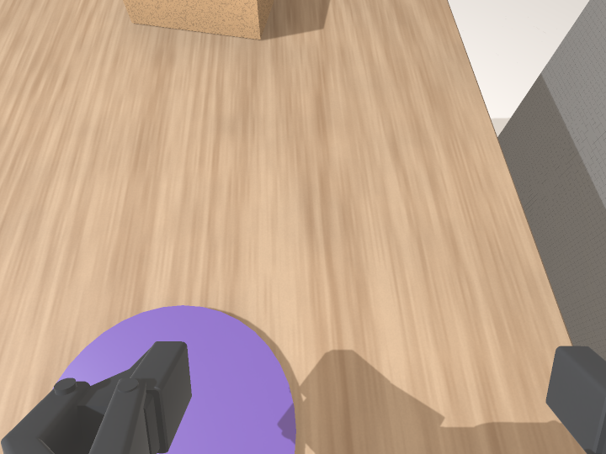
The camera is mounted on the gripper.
1. Tell me how far into the scene the coaster seen at x=221, y=379 sits, measured from the camera. Answer in inches. A rough figure will do.
The estimated depth of the coaster seen at x=221, y=379 from the camera is 6 in.
2. Nearer to camera: point x=268, y=311, or point x=185, y=39?
Comparing point x=268, y=311 with point x=185, y=39, the nearer to the camera is point x=268, y=311.
3. Does point x=310, y=382 sit beyond the 10 in mark from the camera?
no
4. Estimate the distance from the camera to point x=258, y=76. Answer in inches. A rough figure will do.
The distance between the lens and point x=258, y=76 is 10 in.
5. point x=558, y=140 further from lens than point x=18, y=282
yes
6. distance from the coaster seen at x=221, y=379 to point x=18, y=282 in inches? A rough figure will do.
The coaster seen at x=221, y=379 and point x=18, y=282 sit about 4 in from each other.
7. From this vantage point, how far off is point x=480, y=365 in inches? A rough figure will do.
The distance between the lens and point x=480, y=365 is 7 in.
